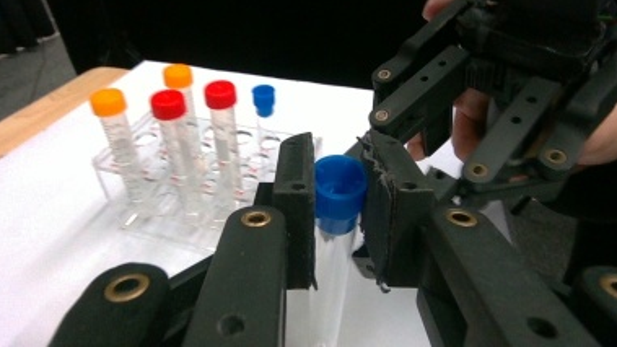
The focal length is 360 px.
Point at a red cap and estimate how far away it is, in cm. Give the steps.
Pixel: (218, 90)
Edges: (205, 94), (235, 94)
Size in pixels = 235 - 205 = 30 px
Real size ~ 1.8 cm
Distance from the camera = focal length * real size / size in pixels = 360 * 1.8 / 30 = 21.6 cm
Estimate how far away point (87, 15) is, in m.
1.24
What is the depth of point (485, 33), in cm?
13.8
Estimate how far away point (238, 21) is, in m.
1.02
